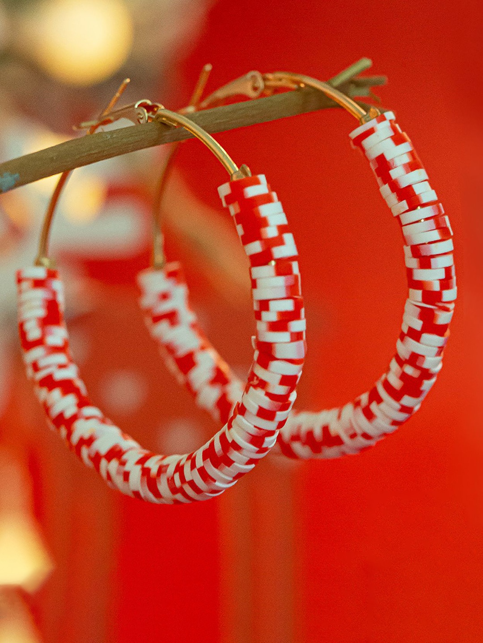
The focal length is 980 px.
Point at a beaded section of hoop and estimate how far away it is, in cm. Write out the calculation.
Location: (281, 325)
Opposite edges: (222, 420), (438, 202)
Apparent span = √((438 − 222)² + (420 − 202)²) = 307 px
Actual span ≈ 3.9 cm
Distance = focal length × actual span / apparent span = 980 × 3.9 / 307 = 12.4 cm
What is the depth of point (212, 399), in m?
0.152
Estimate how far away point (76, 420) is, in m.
0.140
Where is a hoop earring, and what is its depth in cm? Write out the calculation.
Location: (255, 397)
Opposite edges: (110, 483), (261, 175)
Apparent span = √((261 − 110)² + (483 − 175)²) = 343 px
Actual span ≈ 4.5 cm
Distance = focal length × actual span / apparent span = 980 × 4.5 / 343 = 12.9 cm
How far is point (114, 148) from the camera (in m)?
0.129
